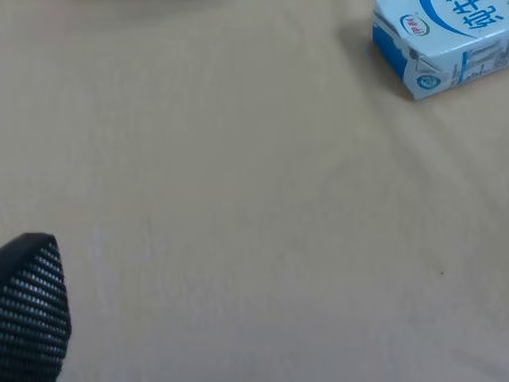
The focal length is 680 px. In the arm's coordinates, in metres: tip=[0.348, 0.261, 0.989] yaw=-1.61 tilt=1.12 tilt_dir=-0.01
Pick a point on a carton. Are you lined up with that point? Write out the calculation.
Carton: at (468, 24)
Where the gripper would land, going straight down: below the image
Offset right in the image: about 0.089 m
Offset up in the image: about 0.264 m
Image right, in the arm's axes = (cos(yaw), sin(yaw)) = (cos(-1.61), sin(-1.61)) = (-0.039, -0.999)
Image up, in the arm's axes = (-sin(yaw), cos(yaw)) = (0.999, -0.039)
Move = offset right * image right + offset up * image up = 0.089 * (-0.039, -0.999) + 0.264 * (0.999, -0.039) = (0.260, -0.099) m
Goal = tip + move = (0.348, 0.261) + (0.260, -0.099) = (0.608, 0.162) m
Length of the move = sqrt(0.260^2 + (-0.099)^2) = 0.278 m
Lined up (within 0.02 m)? 0.278 >= 0.02, so no
